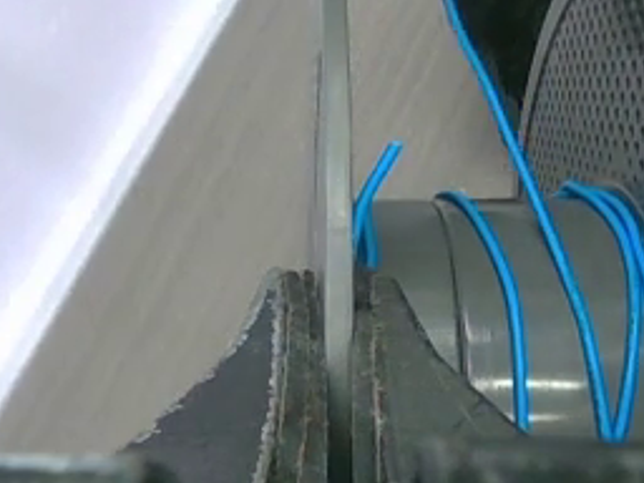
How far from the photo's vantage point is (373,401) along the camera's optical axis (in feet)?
0.31

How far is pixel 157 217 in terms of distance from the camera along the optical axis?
2.281ft

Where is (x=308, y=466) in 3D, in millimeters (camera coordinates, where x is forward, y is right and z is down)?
(90, -1, 20)

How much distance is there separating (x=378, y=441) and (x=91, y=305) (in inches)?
24.48

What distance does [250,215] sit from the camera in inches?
25.61

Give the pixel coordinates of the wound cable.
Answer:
(572, 298)

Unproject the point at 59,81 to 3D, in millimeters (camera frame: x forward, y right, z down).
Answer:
(709, -188, -115)

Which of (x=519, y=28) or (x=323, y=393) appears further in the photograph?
(x=519, y=28)

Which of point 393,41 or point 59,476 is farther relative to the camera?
point 393,41

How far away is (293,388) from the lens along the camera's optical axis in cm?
10.1

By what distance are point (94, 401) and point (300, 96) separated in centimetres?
24.3

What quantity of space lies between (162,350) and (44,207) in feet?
0.54

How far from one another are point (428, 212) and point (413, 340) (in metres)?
0.08

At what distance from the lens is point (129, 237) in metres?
0.70

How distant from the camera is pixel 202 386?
0.330 ft

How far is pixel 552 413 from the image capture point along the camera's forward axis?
17.0 cm

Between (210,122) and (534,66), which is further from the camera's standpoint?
(210,122)

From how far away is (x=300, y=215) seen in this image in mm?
628
